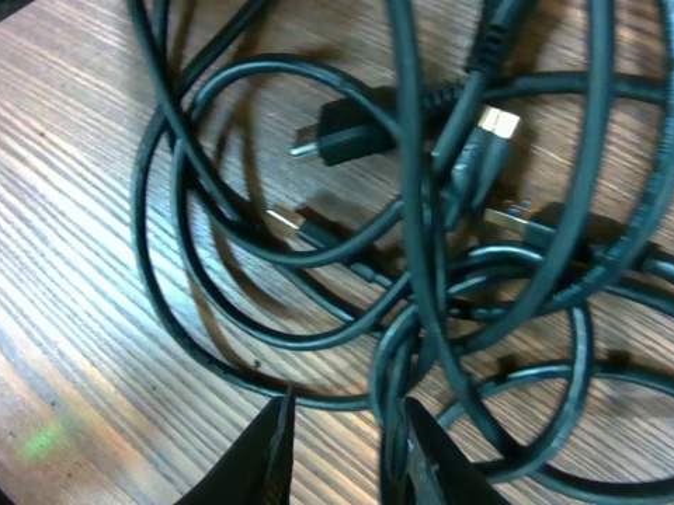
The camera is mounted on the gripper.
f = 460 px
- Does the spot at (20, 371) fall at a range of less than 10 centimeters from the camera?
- Nope
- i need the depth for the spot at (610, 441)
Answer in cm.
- About 13.1 centimeters
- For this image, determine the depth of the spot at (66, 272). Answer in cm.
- About 21.8 centimeters
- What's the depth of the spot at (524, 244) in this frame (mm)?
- About 122 millimeters
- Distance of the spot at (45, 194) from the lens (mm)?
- About 213 millimeters
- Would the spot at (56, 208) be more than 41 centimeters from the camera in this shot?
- Nope
